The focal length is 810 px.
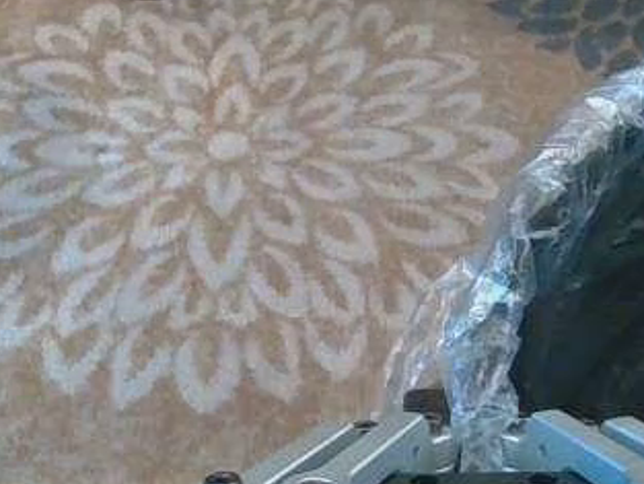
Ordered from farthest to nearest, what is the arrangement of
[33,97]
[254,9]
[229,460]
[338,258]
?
[254,9] > [33,97] > [338,258] > [229,460]

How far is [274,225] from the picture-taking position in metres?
0.605

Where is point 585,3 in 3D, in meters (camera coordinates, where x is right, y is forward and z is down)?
(0.259, 0.767, -0.235)

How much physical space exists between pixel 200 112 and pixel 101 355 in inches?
8.91

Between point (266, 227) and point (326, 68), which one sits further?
point (326, 68)

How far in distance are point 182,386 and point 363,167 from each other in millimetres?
221

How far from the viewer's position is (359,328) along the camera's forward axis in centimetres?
55.1

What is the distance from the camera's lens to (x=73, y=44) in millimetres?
726

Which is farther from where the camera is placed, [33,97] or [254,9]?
[254,9]

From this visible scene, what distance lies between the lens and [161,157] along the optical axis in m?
0.645

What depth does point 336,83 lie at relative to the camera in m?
0.696

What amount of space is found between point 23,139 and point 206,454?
12.04 inches

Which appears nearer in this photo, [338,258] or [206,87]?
[338,258]

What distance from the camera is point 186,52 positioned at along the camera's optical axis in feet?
2.367

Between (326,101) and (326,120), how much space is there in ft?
0.073

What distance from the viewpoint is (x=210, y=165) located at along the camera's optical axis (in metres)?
0.641

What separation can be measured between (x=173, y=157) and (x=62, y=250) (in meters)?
0.110

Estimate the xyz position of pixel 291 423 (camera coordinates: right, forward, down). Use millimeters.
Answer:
(-18, 511, 112)

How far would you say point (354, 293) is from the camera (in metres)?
0.568

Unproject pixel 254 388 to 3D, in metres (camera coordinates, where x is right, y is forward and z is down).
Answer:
(-0.042, 0.527, 0.092)

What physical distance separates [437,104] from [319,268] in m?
0.196

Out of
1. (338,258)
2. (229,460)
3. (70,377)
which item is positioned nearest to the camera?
(229,460)

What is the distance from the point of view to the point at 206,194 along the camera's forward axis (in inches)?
24.55
